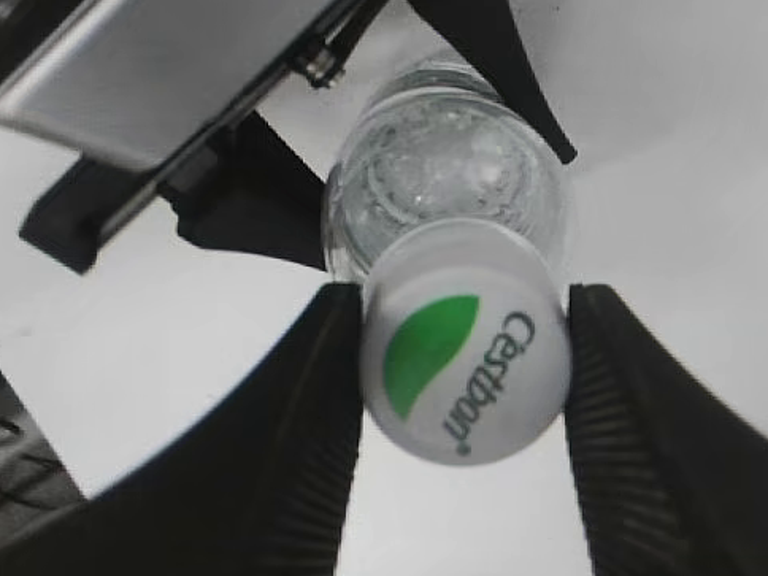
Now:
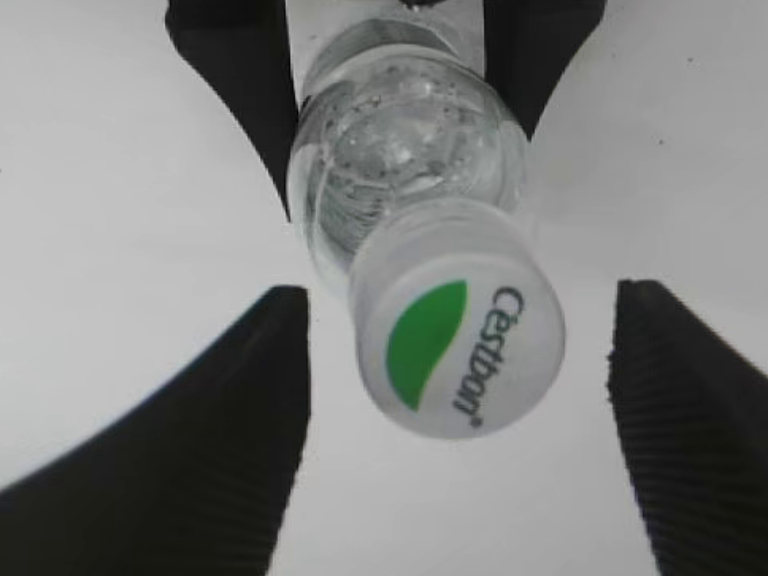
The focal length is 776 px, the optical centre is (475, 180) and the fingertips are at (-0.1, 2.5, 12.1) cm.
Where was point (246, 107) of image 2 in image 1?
[280, 240]
